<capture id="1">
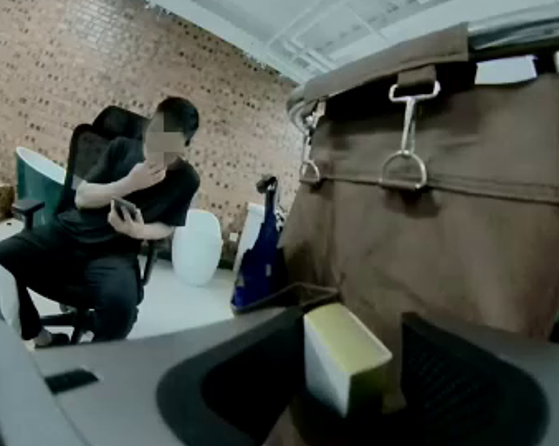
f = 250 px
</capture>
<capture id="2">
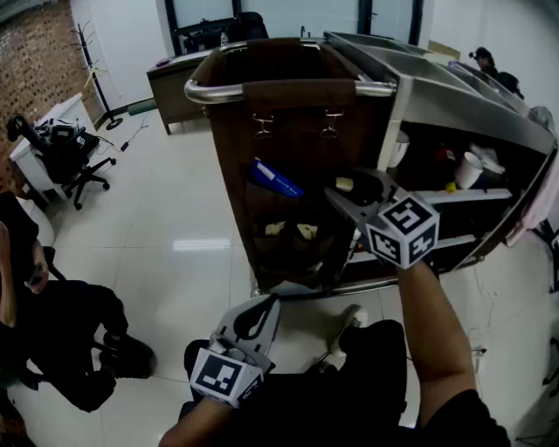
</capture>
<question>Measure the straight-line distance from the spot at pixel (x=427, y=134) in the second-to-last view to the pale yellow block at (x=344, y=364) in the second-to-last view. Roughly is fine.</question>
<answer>Approx. 5 inches.</answer>
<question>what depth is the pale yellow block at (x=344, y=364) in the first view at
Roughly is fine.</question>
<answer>Approx. 3 inches.</answer>
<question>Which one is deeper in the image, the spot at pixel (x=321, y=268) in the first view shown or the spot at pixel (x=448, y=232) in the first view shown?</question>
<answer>The spot at pixel (x=321, y=268) in the first view shown.</answer>
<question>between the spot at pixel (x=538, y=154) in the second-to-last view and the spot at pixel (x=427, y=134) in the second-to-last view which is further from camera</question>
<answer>The spot at pixel (x=427, y=134) in the second-to-last view.</answer>
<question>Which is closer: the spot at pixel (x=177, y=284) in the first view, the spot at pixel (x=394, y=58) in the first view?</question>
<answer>The spot at pixel (x=394, y=58) in the first view.</answer>
